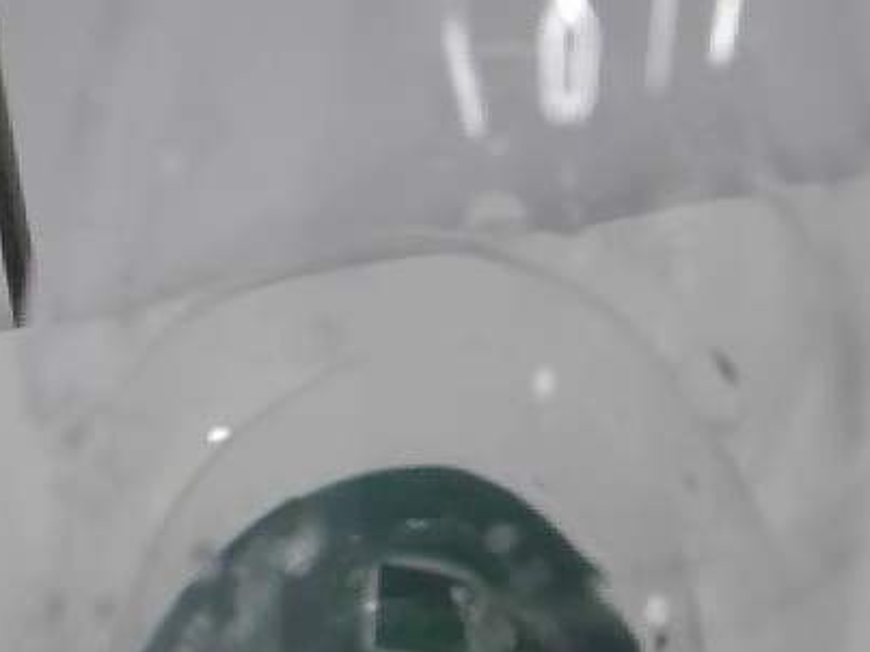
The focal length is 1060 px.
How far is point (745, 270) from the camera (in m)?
0.332
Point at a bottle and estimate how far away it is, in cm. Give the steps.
Position in the image: (450, 357)
Edges: (46, 431), (866, 431)
Size in the image = 866 - 46 = 820 px
Real size ≈ 19.6 cm
Distance from the camera = focal length · real size / size in the image = 1060 · 19.6 / 820 = 25.3 cm
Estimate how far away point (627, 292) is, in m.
0.320
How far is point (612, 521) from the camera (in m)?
0.231
